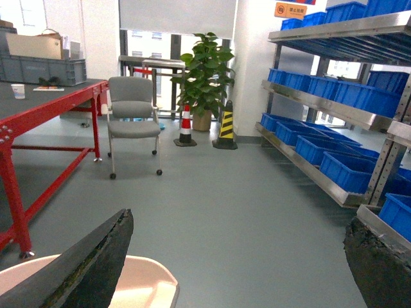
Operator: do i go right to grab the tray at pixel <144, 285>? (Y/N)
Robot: N
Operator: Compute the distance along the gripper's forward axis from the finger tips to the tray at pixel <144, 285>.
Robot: about 3 in
